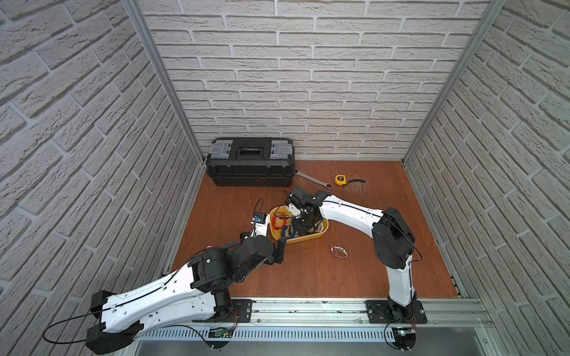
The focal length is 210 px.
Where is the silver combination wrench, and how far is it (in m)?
(329, 186), 1.110 m
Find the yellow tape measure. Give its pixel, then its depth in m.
(340, 179), 1.109 m
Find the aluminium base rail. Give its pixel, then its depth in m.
(471, 313), 0.771 m
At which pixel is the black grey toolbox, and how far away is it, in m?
(254, 161), 0.976 m
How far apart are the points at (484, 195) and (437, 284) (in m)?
0.37
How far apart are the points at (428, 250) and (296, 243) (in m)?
0.56
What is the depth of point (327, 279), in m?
0.83
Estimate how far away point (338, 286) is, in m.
0.81
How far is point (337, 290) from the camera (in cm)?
80.4
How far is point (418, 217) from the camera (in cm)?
100.7
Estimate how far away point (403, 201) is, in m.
1.06
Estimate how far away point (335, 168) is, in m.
1.20
